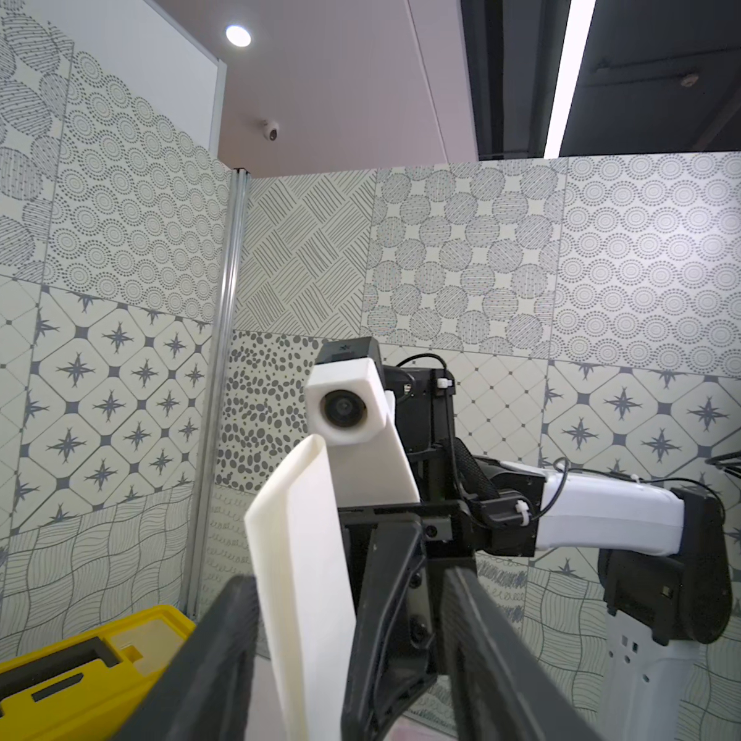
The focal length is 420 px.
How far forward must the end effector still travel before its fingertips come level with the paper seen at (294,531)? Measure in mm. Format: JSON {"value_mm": 15}
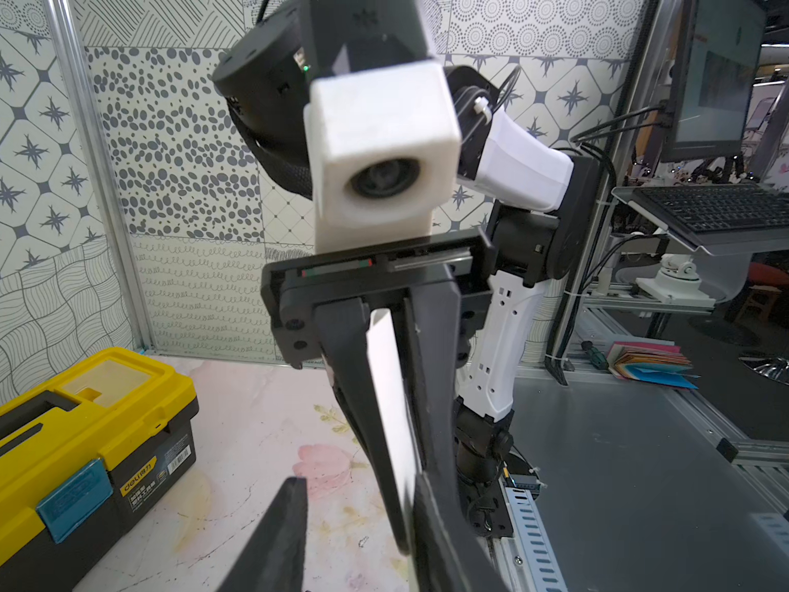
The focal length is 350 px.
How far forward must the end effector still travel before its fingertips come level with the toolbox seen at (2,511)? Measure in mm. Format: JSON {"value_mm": 147}
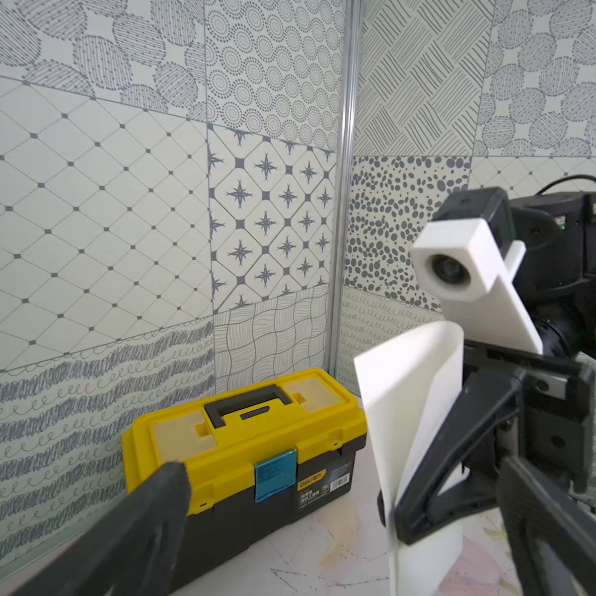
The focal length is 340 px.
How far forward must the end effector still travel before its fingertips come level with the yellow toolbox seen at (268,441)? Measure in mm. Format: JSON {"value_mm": 274}
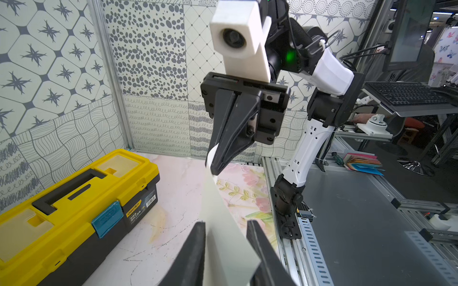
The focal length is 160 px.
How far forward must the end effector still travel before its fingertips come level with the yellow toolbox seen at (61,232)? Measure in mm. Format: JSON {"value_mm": 139}
